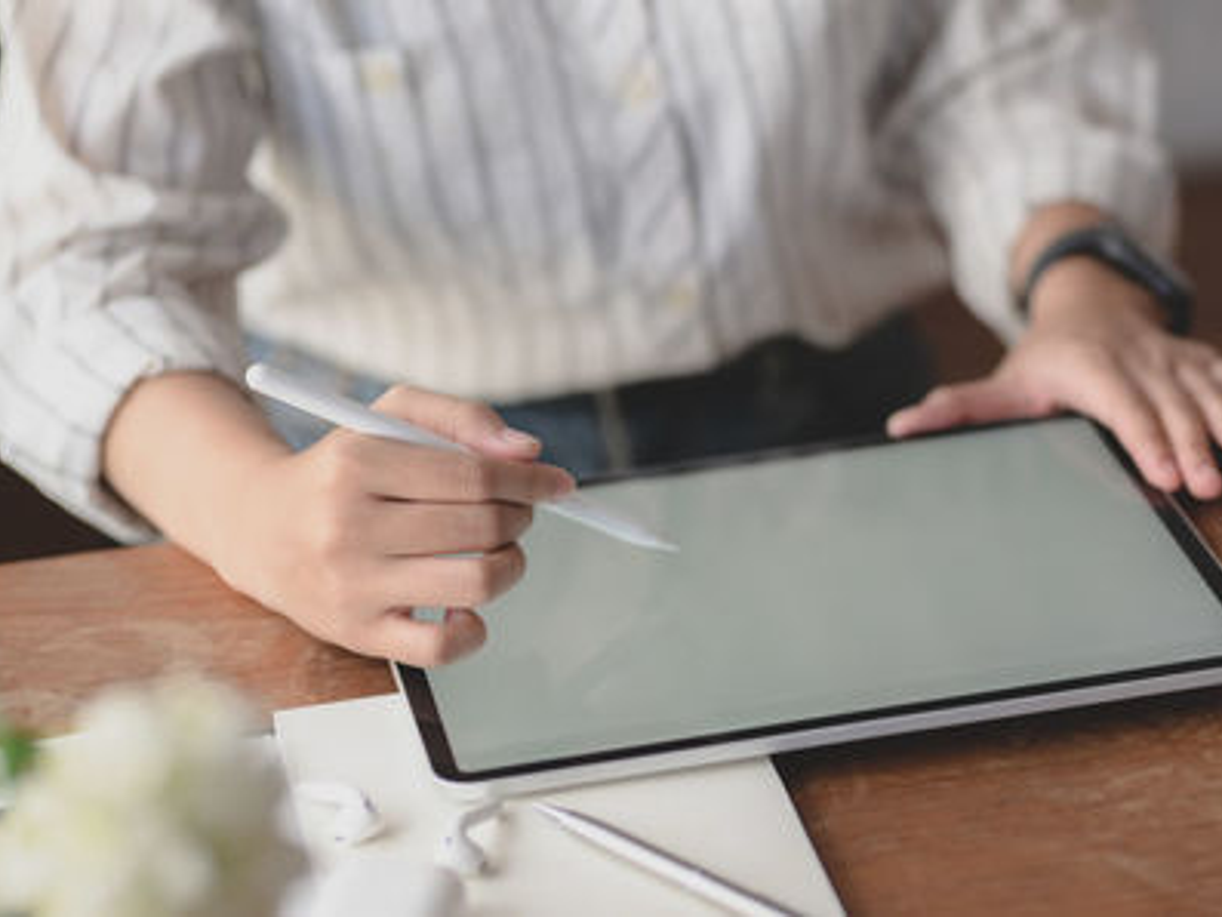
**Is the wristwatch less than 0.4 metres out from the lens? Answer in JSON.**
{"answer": false}

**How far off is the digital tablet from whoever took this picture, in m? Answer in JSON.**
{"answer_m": 0.857}

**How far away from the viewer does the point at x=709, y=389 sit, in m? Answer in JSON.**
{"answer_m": 1.220}

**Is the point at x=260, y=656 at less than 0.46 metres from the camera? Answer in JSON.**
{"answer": false}

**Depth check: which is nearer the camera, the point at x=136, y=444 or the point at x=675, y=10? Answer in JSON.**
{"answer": "point at x=136, y=444"}

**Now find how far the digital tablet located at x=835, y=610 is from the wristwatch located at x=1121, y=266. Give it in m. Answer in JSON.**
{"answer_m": 0.296}

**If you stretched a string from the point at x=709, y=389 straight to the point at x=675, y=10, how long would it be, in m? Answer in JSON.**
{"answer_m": 0.181}

